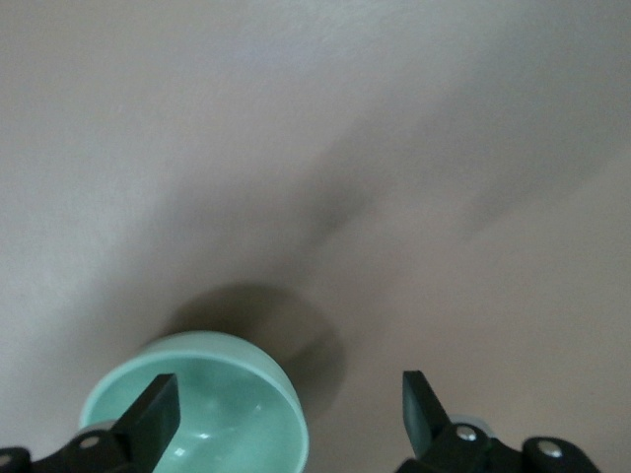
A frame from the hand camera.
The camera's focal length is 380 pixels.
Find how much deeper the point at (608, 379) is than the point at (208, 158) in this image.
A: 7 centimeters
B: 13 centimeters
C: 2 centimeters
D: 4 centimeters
A
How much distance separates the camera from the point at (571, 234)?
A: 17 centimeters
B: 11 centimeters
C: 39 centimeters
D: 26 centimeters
D
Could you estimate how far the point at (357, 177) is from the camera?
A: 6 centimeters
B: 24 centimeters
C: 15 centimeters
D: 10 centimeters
B
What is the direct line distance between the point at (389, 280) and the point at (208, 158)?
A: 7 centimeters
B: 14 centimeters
B
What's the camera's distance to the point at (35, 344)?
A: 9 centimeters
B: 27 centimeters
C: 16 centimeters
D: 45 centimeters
B
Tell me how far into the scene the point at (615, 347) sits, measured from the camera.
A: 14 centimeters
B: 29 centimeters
B
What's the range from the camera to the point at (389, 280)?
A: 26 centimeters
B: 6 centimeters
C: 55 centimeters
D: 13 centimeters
A
